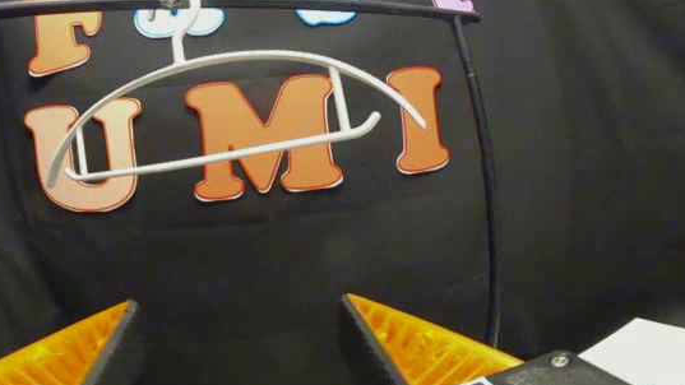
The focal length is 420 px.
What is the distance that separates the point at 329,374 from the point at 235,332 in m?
0.327

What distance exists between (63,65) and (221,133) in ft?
1.564

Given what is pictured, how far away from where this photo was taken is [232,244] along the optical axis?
971 millimetres

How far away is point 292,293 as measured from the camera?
103.0 cm

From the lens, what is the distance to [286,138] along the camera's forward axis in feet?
3.293

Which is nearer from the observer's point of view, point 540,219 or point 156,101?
point 156,101

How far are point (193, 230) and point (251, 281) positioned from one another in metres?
0.210

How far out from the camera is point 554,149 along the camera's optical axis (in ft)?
4.310

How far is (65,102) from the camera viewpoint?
2.751 ft

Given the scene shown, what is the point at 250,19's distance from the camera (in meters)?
1.016

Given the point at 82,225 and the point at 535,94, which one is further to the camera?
the point at 535,94

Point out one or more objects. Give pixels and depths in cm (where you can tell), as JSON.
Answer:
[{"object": "white sheet", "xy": [656, 355]}, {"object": "rail", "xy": [93, 5], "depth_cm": 30.9}]

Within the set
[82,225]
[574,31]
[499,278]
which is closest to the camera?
[499,278]

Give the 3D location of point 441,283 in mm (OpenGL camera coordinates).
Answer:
(298, -304, -1147)

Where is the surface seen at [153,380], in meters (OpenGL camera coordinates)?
(-0.464, -0.626, -0.946)

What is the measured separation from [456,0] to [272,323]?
1.290 metres

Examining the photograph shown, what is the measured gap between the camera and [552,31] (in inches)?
51.05

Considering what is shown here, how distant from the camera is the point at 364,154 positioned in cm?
106.8
